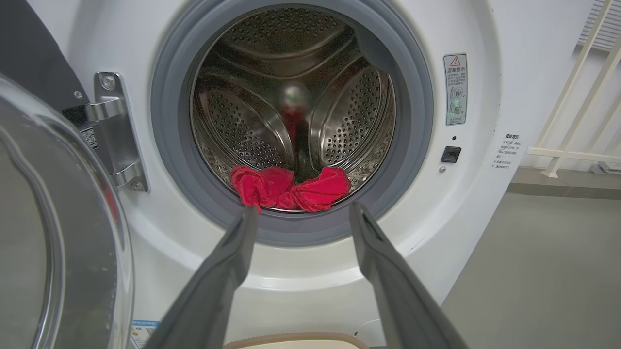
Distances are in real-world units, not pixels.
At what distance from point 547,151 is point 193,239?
1.437 metres

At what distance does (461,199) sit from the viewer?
30.8 cm

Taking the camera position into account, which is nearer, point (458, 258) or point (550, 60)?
point (550, 60)

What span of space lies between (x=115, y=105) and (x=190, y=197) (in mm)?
121

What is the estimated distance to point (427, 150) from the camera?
0.289 m

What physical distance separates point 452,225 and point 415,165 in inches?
4.50

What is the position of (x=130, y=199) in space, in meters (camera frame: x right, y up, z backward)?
(-0.205, -0.035, -0.267)

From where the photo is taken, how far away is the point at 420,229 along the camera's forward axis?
33.8 centimetres

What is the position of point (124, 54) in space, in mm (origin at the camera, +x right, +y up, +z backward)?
(-158, 99, -197)

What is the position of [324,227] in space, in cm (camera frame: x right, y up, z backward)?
(2.2, -8.4, -34.3)

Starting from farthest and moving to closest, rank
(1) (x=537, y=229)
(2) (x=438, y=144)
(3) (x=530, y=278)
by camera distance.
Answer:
(1) (x=537, y=229), (3) (x=530, y=278), (2) (x=438, y=144)

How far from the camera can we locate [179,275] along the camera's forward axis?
12.69 inches

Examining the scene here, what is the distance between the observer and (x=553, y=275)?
2.252ft

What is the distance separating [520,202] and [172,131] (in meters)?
1.339

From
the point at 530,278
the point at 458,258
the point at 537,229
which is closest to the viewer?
the point at 458,258

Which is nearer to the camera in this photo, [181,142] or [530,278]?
[181,142]

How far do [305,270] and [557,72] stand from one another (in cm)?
39.8

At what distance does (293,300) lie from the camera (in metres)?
0.377

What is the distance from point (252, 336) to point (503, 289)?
2.229 ft

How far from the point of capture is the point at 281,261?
356 mm

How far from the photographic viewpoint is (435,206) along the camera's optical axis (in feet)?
1.071

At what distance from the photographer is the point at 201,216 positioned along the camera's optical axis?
300 millimetres

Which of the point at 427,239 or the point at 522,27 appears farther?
the point at 427,239
